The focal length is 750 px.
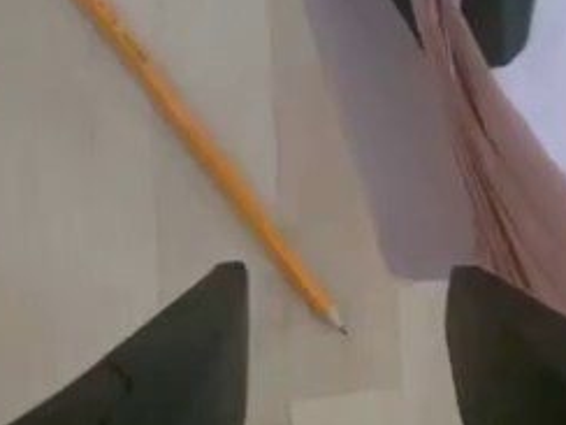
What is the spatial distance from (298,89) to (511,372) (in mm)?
225

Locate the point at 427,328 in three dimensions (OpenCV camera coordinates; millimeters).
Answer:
(58, 46, 307)

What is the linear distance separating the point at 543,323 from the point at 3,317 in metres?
0.202

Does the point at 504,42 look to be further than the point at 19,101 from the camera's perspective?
No

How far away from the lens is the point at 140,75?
0.268m

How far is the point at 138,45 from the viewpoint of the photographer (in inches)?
10.51

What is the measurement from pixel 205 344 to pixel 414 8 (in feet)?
0.243

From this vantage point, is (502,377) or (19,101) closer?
(502,377)

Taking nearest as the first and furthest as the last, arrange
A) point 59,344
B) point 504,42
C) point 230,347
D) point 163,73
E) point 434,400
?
point 230,347 → point 504,42 → point 59,344 → point 163,73 → point 434,400

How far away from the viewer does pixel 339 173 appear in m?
0.297

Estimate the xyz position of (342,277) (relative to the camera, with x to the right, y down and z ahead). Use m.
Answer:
(0.023, 0.025, 0.294)

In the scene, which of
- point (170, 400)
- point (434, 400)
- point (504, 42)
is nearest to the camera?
point (170, 400)

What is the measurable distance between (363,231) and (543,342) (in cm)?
22.1

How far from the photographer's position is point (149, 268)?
0.266 metres

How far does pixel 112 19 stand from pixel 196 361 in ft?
0.700

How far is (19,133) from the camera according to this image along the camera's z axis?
251mm

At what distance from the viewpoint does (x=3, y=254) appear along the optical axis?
0.810 ft

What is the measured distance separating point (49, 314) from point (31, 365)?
17mm

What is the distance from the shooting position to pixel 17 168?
0.821ft

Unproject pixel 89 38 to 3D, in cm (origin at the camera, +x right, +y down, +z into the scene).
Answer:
(-6.8, -6.1, 26.3)

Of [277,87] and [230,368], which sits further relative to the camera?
[277,87]

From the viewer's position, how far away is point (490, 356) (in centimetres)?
8.4

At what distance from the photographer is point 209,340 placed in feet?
0.257
